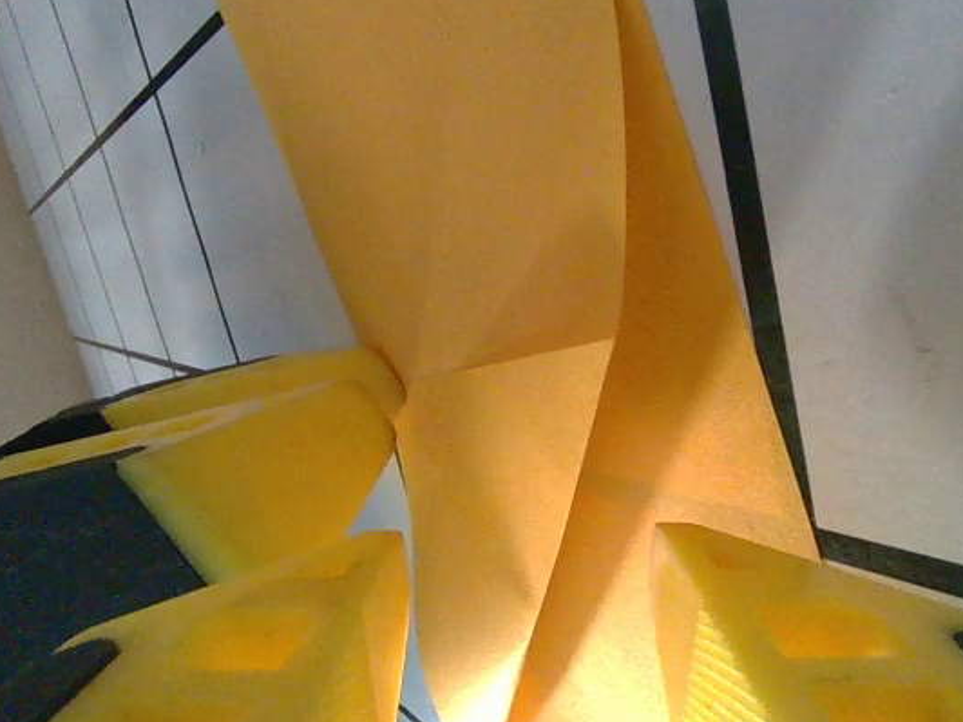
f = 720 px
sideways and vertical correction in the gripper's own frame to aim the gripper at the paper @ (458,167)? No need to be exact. 1 centimeter left / 4 centimeters up.
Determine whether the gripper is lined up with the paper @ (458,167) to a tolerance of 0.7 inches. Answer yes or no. No.
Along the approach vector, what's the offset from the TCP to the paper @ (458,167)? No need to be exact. 4 centimeters.
